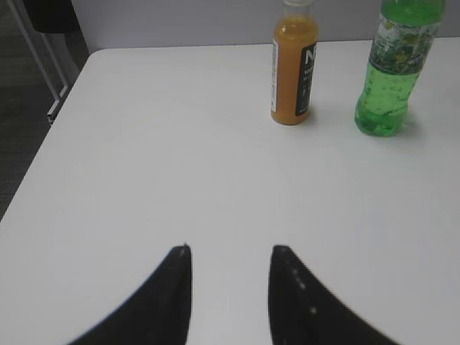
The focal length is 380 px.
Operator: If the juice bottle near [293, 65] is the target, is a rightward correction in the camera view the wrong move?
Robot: No.
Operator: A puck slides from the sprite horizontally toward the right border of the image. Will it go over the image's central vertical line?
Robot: No.
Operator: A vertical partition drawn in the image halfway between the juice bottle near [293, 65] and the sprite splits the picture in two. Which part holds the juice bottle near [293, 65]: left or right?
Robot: Left.
